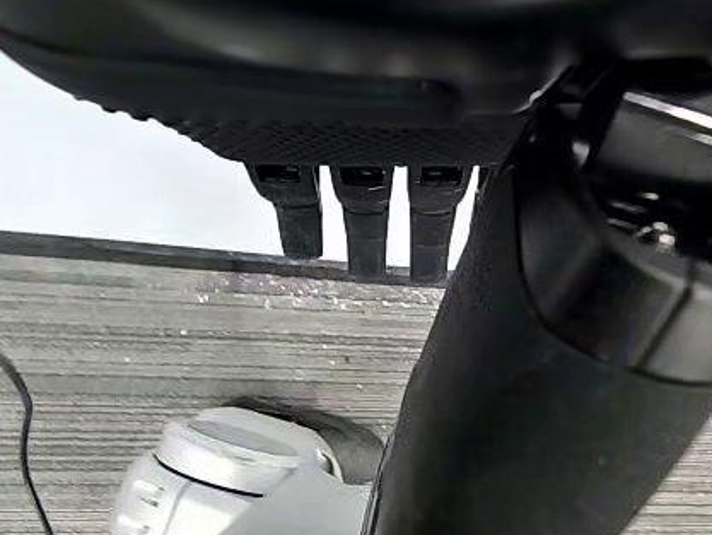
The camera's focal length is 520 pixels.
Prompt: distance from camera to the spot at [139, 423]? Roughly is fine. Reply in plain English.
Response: From the lens, the spot at [139, 423] is about 0.60 m away.

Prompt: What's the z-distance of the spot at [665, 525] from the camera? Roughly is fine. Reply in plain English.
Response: In this image, the depth of the spot at [665, 525] is roughly 0.63 m.

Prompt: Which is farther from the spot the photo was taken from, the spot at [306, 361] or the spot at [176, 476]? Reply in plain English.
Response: Between the spot at [306, 361] and the spot at [176, 476], the greater distance from the camera belongs to the spot at [306, 361].

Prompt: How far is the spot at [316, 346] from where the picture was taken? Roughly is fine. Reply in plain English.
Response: The z-distance from the camera to the spot at [316, 346] is 0.61 m.

